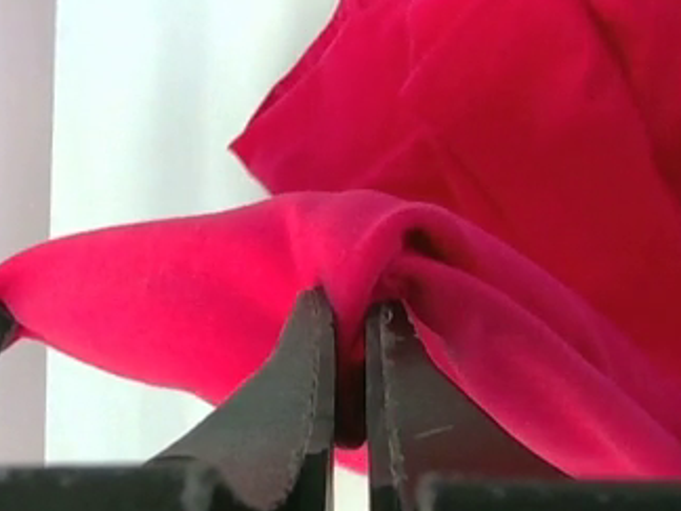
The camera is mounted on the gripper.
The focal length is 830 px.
Is pixel [509, 236] farther from the camera than pixel [70, 411], or is it the other way around? Answer in a sentence.
As for pixel [509, 236] and pixel [70, 411], the farther away is pixel [70, 411].

What is the direct line distance between pixel [509, 236] and pixel [377, 22]? Answer in a sentence.
As the crow flies, pixel [509, 236] to pixel [377, 22] is 118 millimeters.

What depth does the camera see pixel [209, 209] at? Answer in a sentence.
Relative to the camera, pixel [209, 209] sits at a depth of 499 millimeters.

How far from the camera would you say pixel [654, 274] is? Answer in a sentence.
The range from the camera to pixel [654, 274] is 251 millimeters.

